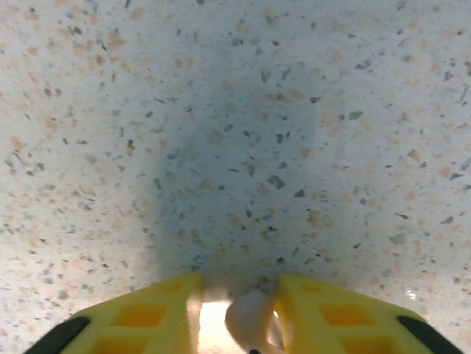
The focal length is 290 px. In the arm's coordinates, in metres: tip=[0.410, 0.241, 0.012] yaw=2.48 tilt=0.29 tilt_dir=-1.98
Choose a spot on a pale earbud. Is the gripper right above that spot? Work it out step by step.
Pale earbud: at (249, 321)
Where the gripper would land: (240, 287)
Gap right in the picture ≈ 0.003 m
Gap up in the picture ≈ -0.008 m
Picture right, in the arm's axes = (cos(yaw), sin(yaw)) = (cos(2.48), sin(2.48)) = (-0.789, 0.614)
Picture up, in the arm's axes = (-sin(yaw), cos(yaw)) = (-0.614, -0.789)
Move = gap right × picture right + gap up × picture up = 0.003 × (-0.789, 0.614) + (-0.008) × (-0.614, -0.789) = (0.003, 0.008) m
Target = tip + move = (0.410, 0.241) + (0.003, 0.008) = (0.413, 0.249) m
Distance to move = √(0.003² + 0.008²) = 0.009 m
Lined up (within 0.02 m)? 0.009 < 0.02, so yes
